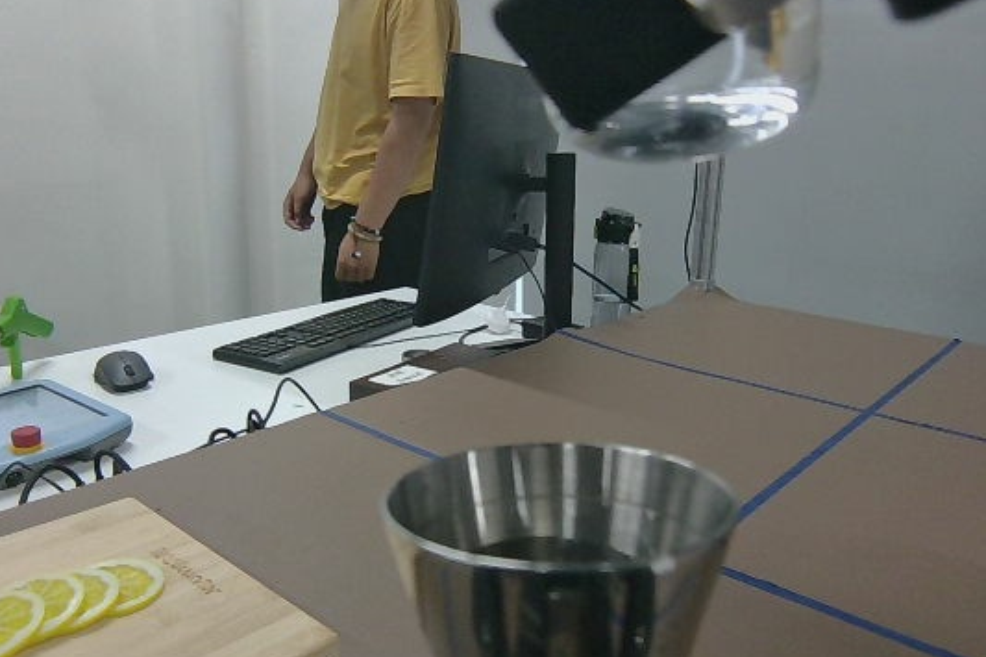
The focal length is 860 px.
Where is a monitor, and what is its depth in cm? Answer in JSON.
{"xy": [502, 189], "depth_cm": 116.1}
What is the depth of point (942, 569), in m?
0.59
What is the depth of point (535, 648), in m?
0.16
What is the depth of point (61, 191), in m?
2.49
